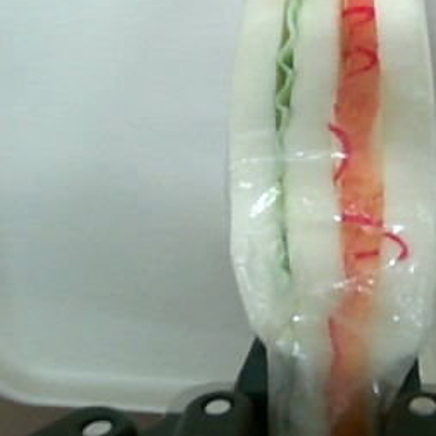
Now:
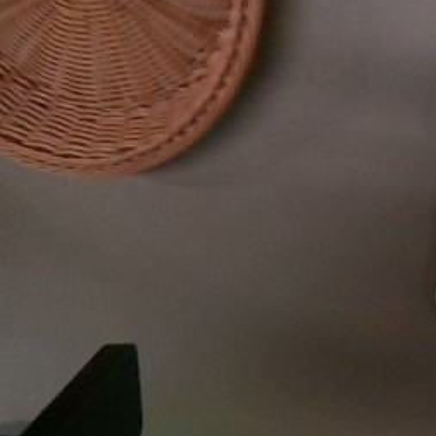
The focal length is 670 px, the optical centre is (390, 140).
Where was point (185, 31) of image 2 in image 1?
out of view
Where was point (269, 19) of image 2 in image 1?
out of view
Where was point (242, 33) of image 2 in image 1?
out of view
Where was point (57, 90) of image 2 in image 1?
out of view
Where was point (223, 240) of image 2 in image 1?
out of view
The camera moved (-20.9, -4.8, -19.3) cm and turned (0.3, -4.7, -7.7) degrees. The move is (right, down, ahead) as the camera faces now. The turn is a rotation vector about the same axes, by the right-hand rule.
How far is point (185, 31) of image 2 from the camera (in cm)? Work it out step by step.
Same point in image 1: out of view, so can't triangulate
Estimated depth: about 47.0 cm
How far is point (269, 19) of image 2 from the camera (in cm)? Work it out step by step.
Same point in image 1: out of view, so can't triangulate
Estimated depth: about 47.1 cm
